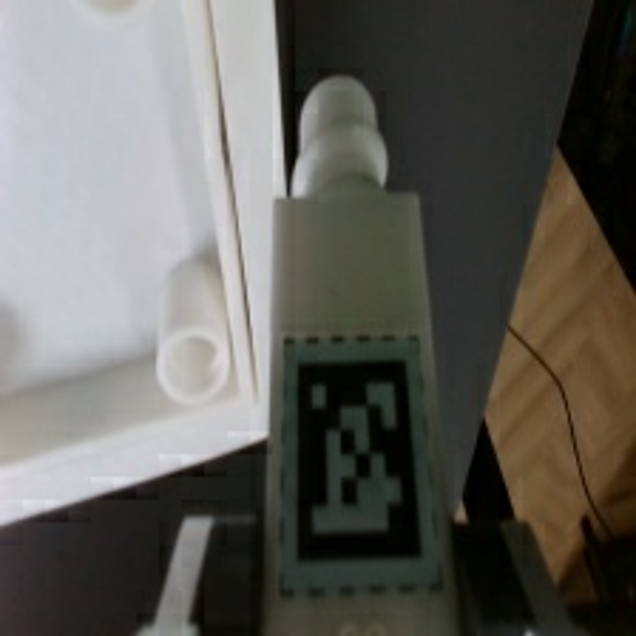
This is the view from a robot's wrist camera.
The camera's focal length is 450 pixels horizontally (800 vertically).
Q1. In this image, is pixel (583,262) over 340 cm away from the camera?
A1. Nope.

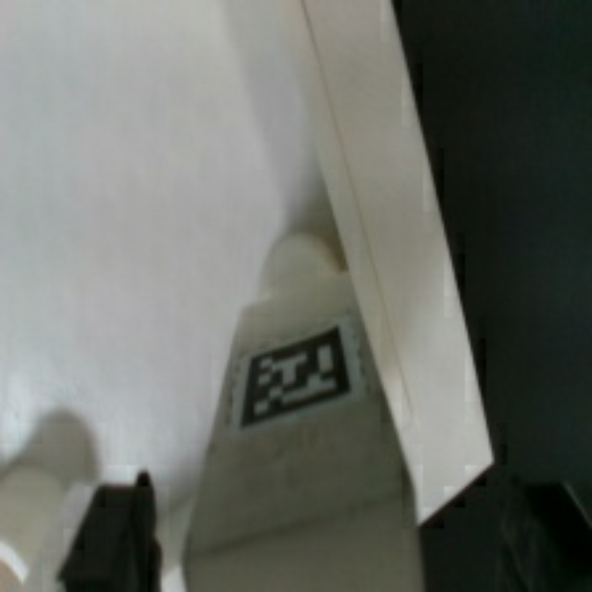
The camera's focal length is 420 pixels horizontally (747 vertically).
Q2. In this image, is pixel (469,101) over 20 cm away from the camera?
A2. Nope.

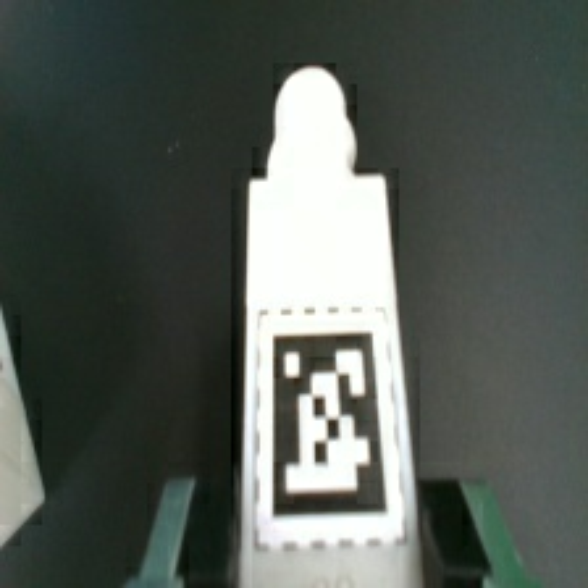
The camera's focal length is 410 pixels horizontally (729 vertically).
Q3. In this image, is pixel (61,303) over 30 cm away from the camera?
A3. Nope.

